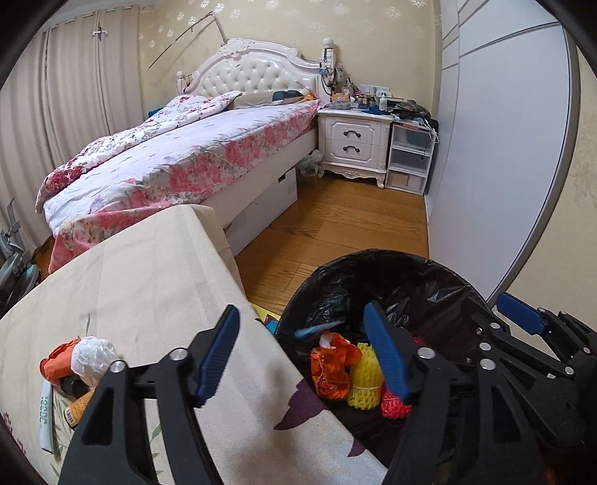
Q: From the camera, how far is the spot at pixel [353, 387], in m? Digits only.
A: 0.215
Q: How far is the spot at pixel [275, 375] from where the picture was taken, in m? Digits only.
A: 0.128
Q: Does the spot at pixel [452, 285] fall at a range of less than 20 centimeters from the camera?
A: no
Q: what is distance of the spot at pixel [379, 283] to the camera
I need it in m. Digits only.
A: 0.317
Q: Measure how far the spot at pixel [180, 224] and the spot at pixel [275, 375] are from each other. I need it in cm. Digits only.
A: 22.0
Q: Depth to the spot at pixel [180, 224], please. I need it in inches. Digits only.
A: 10.2
